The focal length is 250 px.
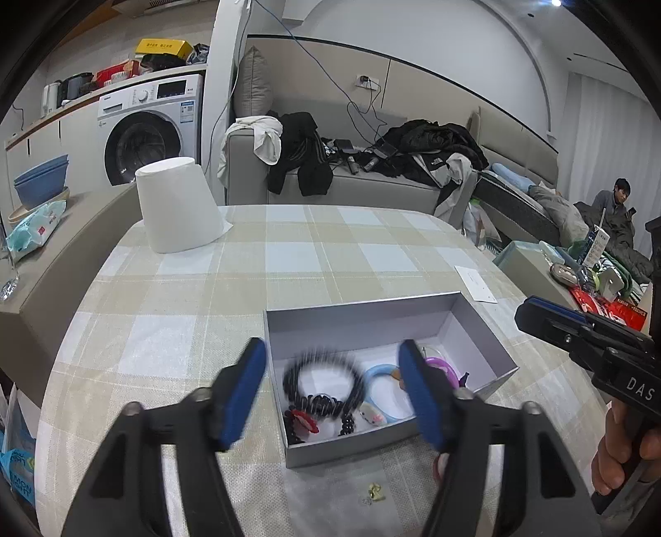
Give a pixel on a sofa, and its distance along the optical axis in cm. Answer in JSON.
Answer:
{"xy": [351, 182], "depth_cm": 109.4}

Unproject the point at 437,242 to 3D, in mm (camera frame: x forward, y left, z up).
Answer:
(458, -208, 76)

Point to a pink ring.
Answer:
(442, 366)

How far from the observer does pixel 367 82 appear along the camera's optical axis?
1373mm

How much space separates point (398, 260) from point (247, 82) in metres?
1.237

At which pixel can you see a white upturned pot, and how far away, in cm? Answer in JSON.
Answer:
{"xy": [178, 207], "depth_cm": 28.5}

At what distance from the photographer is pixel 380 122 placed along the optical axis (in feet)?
4.724

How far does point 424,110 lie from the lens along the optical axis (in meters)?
1.563

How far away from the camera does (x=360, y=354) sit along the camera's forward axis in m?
0.229

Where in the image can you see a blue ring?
(386, 388)

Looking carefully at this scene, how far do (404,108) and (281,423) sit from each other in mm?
2063

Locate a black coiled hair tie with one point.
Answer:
(324, 384)

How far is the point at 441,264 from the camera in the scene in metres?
0.392

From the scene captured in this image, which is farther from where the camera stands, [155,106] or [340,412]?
[155,106]

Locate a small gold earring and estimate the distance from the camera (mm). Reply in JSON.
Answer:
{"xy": [375, 493], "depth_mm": 127}

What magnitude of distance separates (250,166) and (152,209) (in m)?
0.791

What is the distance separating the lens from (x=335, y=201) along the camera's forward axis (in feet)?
3.695

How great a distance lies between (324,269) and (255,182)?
0.847m

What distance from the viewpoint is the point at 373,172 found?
1.207 metres

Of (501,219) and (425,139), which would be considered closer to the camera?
(425,139)

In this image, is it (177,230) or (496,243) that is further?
(496,243)

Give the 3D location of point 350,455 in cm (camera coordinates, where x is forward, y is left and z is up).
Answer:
(14.8, -1.4, -12.1)

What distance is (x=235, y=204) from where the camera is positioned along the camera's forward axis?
104.6 centimetres
